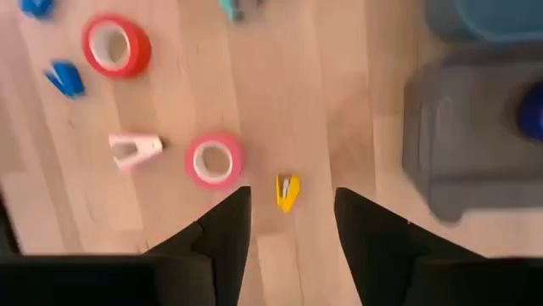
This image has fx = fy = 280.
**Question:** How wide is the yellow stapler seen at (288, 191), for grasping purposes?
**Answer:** roughly 2.6 centimetres

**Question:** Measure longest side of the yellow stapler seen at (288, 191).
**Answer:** It's about 4.2 centimetres long.

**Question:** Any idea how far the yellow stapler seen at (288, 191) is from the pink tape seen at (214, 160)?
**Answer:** Roughly 9.2 centimetres in a straight line.

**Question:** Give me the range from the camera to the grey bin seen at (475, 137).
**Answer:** That's 28.0 centimetres.

